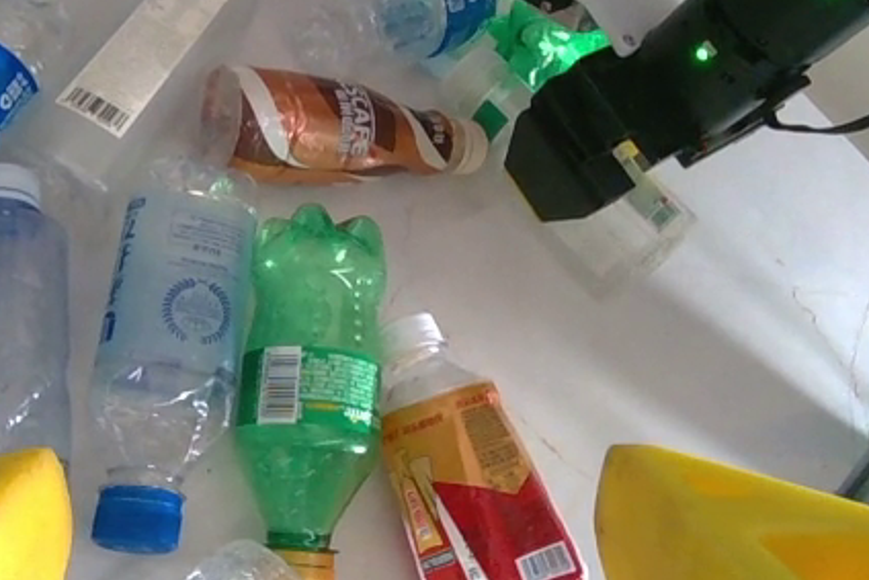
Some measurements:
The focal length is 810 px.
Input: How wide do my fingers need to spread to hold the cap at pixel (138, 519) in centimeters? Tell me briefly.
Output: Just about 3.1 cm.
Input: Quick check: how far is the green bottle at pixel (310, 369) from the cap at pixel (138, 519) in centimeters? Tell me briefly.
Output: Somewhere around 8.4 cm.
